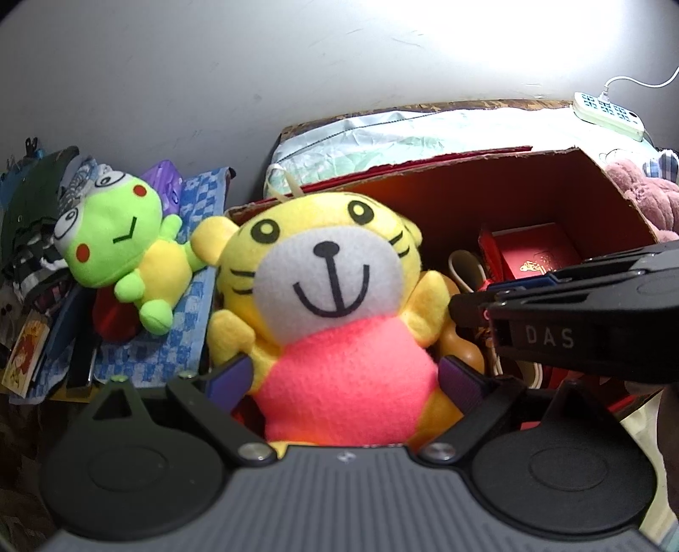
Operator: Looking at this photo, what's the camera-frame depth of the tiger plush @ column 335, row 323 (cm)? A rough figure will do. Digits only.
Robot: 15
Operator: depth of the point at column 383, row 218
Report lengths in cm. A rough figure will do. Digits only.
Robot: 18
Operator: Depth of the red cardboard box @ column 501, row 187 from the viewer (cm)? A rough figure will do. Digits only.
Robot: 23
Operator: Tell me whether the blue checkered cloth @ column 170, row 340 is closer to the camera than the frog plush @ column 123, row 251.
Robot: No.
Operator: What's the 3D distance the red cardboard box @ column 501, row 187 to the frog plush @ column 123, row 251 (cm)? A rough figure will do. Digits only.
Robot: 37
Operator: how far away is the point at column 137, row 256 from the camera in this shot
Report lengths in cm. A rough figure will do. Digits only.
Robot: 29
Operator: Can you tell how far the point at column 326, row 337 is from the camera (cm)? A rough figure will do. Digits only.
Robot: 15
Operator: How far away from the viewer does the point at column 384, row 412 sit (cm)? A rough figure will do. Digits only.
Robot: 13
